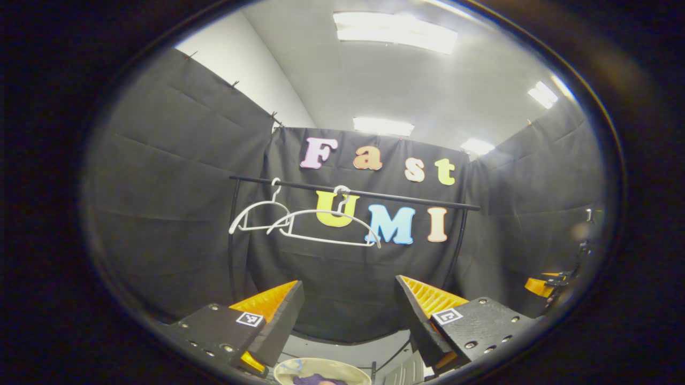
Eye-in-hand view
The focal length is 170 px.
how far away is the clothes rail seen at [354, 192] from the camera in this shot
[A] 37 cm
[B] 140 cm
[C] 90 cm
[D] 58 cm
D
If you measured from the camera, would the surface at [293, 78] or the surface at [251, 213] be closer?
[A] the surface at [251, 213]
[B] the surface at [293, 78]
A
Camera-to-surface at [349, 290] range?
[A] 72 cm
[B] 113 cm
B
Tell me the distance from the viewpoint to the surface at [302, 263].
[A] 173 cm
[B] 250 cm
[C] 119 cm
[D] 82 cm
C
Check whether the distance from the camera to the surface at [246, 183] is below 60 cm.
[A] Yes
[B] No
B
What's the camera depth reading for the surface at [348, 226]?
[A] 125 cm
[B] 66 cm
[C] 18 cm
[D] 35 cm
A
